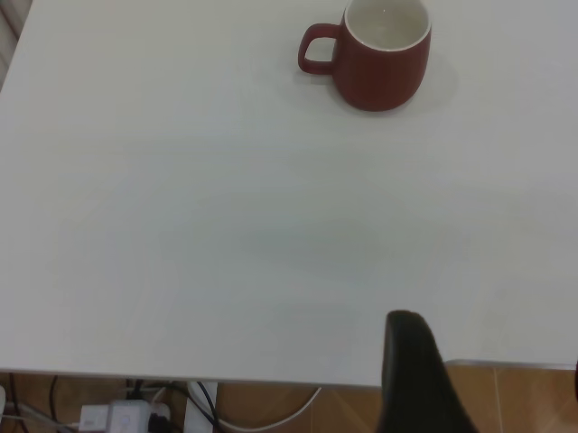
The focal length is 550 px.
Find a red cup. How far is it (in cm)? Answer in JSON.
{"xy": [382, 36], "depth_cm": 52.8}
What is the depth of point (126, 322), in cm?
47.8
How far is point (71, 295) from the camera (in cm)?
48.8
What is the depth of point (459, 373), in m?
1.26
